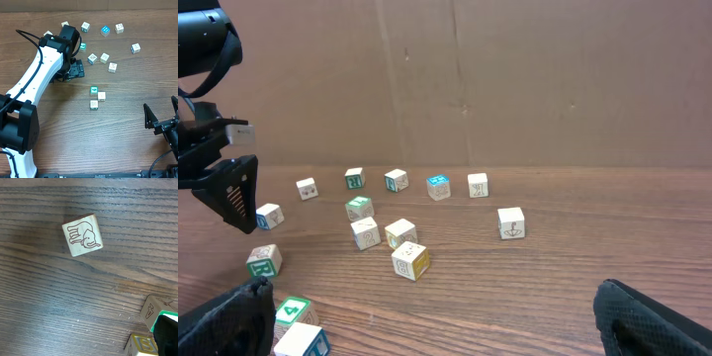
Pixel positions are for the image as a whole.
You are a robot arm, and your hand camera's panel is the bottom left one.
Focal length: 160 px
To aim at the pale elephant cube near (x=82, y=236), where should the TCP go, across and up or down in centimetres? Right by 1.3 cm / up by 3.5 cm
